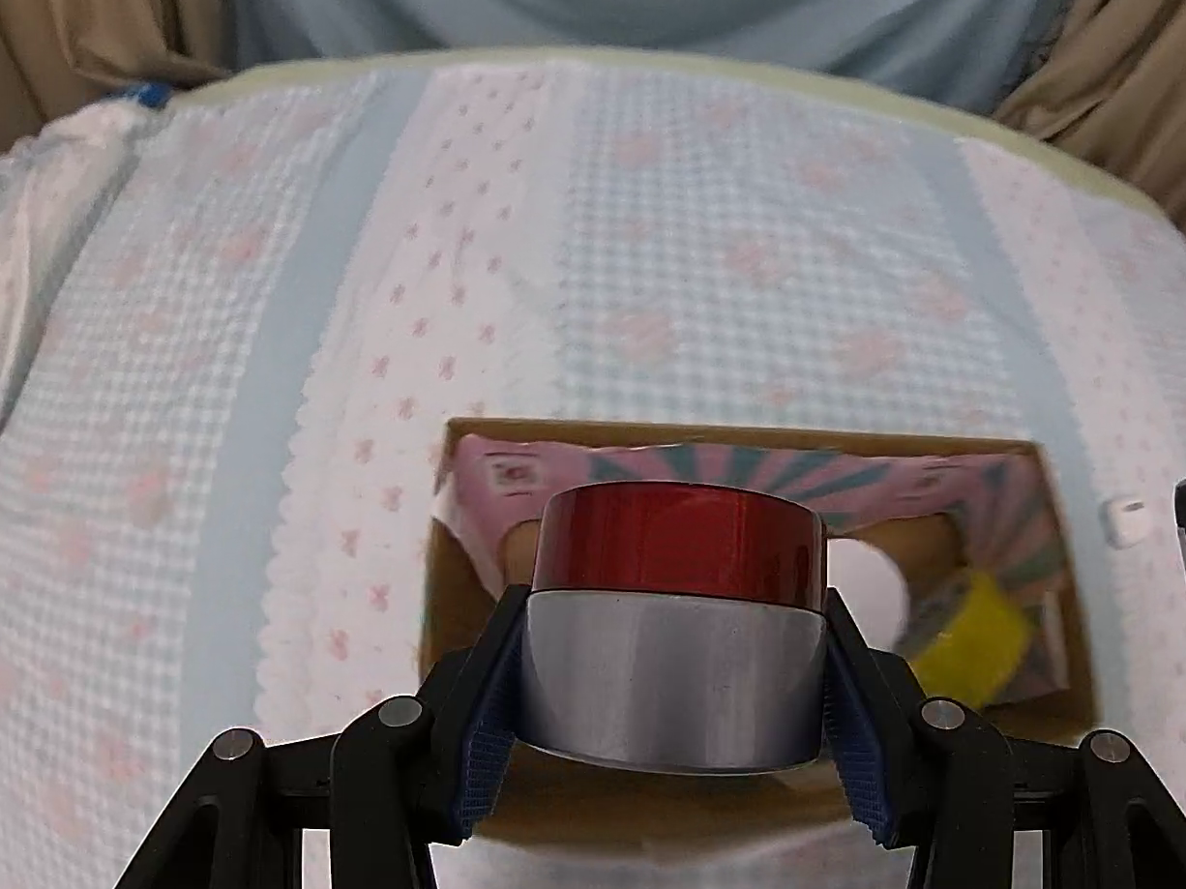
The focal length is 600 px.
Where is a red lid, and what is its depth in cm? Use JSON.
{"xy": [611, 535], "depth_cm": 8.5}
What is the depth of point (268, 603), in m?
0.256
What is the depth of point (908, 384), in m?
0.382
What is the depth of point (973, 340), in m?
0.412
